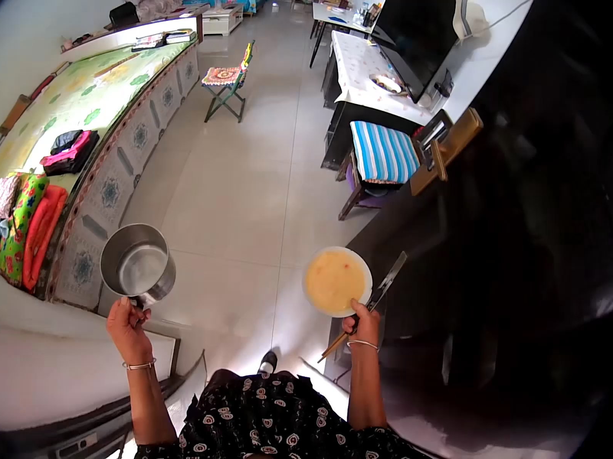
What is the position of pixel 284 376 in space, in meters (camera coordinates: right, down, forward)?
(-0.042, 0.320, 0.441)

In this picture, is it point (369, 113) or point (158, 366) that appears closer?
point (158, 366)

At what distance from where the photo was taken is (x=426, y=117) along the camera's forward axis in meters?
1.221

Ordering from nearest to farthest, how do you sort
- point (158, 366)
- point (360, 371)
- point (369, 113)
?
point (360, 371) → point (158, 366) → point (369, 113)

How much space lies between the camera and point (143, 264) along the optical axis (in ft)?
1.255

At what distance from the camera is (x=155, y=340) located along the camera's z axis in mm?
959

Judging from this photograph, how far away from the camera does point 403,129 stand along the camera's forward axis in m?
2.094

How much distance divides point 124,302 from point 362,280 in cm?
46.7

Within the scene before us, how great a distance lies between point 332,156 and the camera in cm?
174.8

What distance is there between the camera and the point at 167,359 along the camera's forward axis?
0.933 metres

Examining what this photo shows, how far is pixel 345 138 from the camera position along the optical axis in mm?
1572

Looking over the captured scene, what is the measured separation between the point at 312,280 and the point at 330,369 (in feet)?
3.068

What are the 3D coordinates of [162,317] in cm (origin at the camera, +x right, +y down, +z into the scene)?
(-85.5, 53.6, 115.8)

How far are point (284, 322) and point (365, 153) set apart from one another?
1072 millimetres

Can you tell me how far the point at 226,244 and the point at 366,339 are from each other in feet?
3.759

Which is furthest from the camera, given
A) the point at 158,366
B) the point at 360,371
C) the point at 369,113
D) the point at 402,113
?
the point at 369,113

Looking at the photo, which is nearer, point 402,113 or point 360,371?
point 360,371

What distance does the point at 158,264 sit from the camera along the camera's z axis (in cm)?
39.3

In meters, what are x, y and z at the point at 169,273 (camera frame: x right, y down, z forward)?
(-0.258, 0.084, 0.392)

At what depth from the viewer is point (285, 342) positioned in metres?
1.283

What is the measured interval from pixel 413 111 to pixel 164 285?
148.7 cm

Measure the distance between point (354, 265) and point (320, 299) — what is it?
11.5cm
